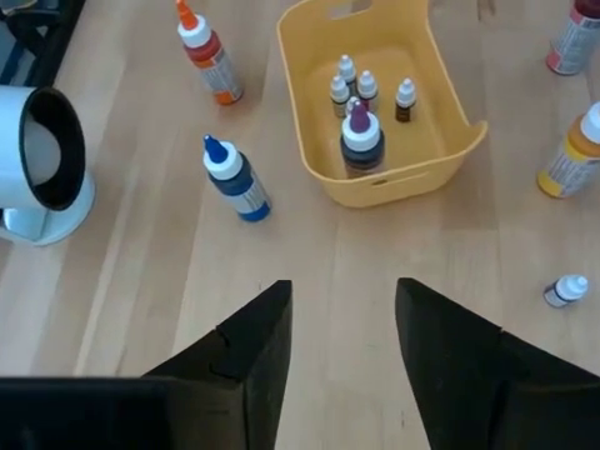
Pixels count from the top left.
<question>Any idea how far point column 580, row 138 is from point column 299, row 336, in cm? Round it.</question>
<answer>~26 centimetres</answer>
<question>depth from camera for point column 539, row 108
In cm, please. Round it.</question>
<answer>~38 centimetres</answer>
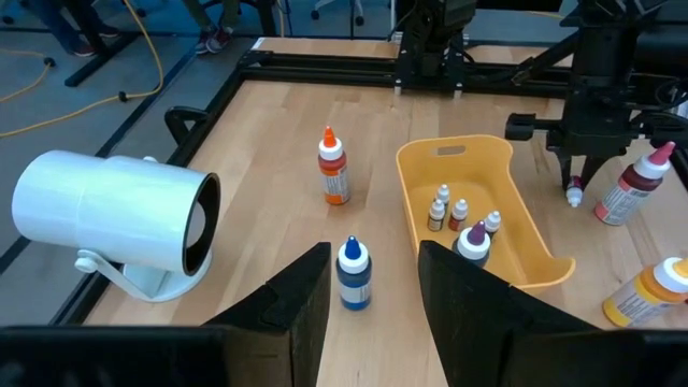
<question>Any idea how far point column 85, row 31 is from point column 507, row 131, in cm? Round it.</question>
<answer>~318 centimetres</answer>
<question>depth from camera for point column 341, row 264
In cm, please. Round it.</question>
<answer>~32 centimetres</answer>
